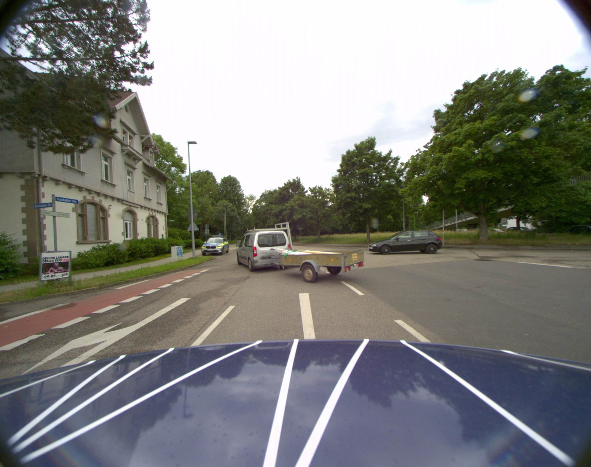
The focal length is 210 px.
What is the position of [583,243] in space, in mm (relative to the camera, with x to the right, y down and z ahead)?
(20082, 547, 14511)

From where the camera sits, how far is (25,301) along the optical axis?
19.3 feet

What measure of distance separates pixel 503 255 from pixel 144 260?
2306cm

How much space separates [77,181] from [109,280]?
8297 mm

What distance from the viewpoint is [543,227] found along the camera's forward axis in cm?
4552

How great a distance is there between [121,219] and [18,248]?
7891 millimetres

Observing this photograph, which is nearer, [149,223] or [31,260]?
[31,260]

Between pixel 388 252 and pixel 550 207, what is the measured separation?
1272 centimetres

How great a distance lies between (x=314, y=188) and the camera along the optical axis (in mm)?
33176

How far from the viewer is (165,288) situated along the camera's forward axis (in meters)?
7.08

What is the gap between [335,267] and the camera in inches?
233

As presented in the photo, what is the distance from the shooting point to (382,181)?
2181 centimetres

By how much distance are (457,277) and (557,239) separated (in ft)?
61.2

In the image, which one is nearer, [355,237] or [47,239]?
[47,239]

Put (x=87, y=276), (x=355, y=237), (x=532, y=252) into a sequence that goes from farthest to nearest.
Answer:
1. (x=355, y=237)
2. (x=532, y=252)
3. (x=87, y=276)

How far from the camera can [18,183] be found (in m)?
9.57

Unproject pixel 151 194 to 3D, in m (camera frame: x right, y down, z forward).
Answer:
(-15.20, -4.30, 21.80)

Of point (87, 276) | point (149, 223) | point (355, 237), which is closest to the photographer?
point (87, 276)

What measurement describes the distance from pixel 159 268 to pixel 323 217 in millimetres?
27760

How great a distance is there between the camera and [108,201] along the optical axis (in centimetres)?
1498

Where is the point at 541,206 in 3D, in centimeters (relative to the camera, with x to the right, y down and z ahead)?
(1745, -205, 1479)

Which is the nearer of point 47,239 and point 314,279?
point 314,279

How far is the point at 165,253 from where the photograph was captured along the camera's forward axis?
19106mm
